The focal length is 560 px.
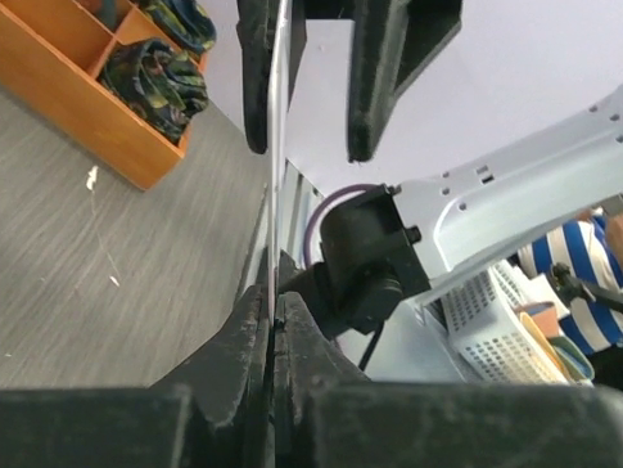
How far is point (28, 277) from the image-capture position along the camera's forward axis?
1.021ft

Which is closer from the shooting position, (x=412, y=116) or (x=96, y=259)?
(x=96, y=259)

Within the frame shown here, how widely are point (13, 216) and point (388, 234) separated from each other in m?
0.251

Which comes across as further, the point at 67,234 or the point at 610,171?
the point at 610,171

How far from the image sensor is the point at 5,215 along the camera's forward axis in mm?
322

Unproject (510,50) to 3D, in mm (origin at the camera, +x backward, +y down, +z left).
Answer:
(-656, -213, -230)

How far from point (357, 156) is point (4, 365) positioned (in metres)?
0.231

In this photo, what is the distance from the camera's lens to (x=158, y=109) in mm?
420

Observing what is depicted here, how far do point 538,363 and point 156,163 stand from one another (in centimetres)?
59.1

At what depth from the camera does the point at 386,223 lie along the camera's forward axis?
16.35 inches

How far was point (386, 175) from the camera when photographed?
75.3 centimetres

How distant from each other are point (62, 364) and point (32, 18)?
0.281 meters

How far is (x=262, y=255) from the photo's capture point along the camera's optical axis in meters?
0.545

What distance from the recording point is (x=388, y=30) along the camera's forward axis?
126 mm

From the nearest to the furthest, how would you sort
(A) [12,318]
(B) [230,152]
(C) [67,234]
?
(A) [12,318] → (C) [67,234] → (B) [230,152]

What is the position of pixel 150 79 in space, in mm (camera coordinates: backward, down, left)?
(-418, -119, 123)

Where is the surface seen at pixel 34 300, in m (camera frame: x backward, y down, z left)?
(-0.306, 0.038, 0.158)

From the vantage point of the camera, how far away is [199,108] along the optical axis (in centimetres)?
44.9

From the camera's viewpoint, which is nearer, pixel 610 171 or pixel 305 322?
pixel 305 322

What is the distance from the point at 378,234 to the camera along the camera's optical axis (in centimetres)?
41.1

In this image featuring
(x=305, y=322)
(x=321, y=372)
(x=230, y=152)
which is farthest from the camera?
(x=230, y=152)

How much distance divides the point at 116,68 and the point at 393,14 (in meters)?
0.341

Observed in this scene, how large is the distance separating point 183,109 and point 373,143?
1.117 ft
